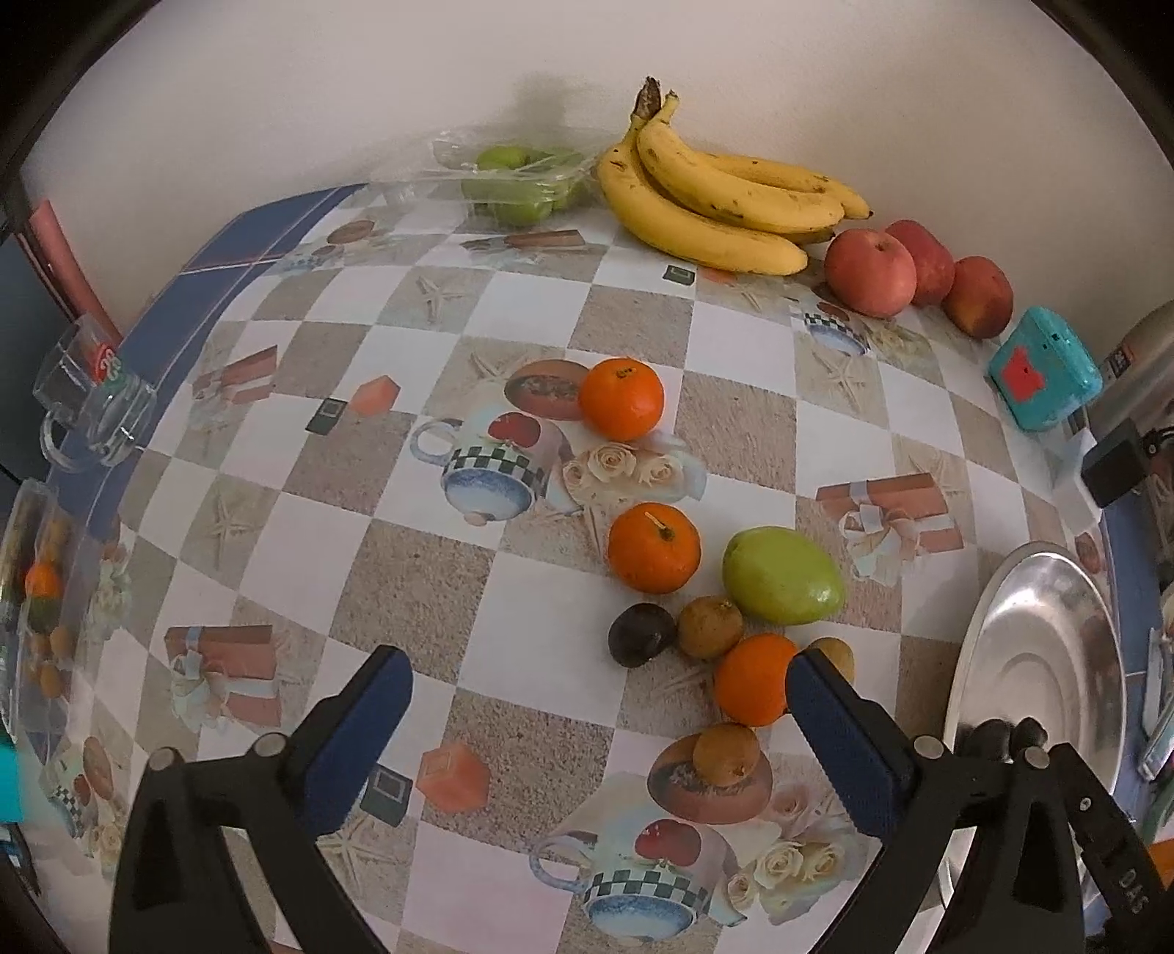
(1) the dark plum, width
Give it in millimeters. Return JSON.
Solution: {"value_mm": 28}
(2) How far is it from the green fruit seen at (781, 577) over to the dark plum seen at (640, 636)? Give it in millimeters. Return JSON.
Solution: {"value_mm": 58}
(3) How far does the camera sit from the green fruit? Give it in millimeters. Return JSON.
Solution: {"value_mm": 160}
